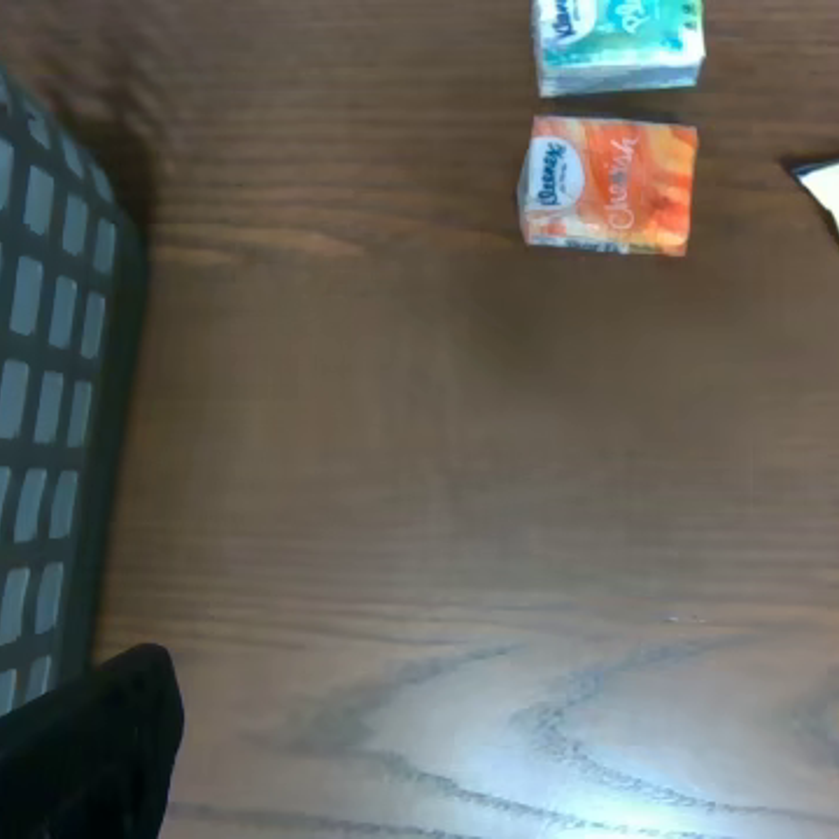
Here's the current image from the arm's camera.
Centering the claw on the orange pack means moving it 0.033 m right and 0.027 m up.
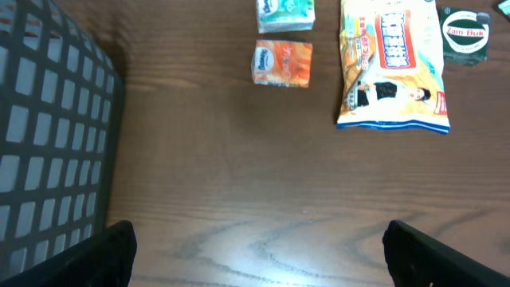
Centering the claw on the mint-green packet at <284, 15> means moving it 0.034 m right and 0.074 m up.
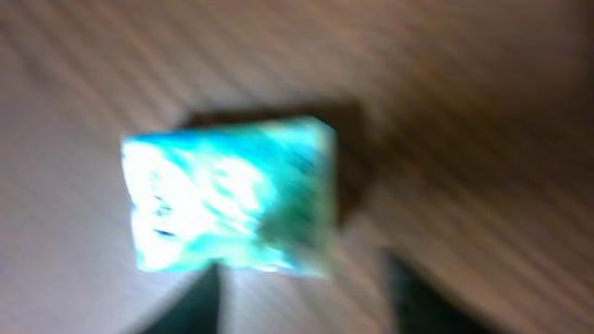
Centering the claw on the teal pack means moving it 0.022 m left and 0.023 m up.
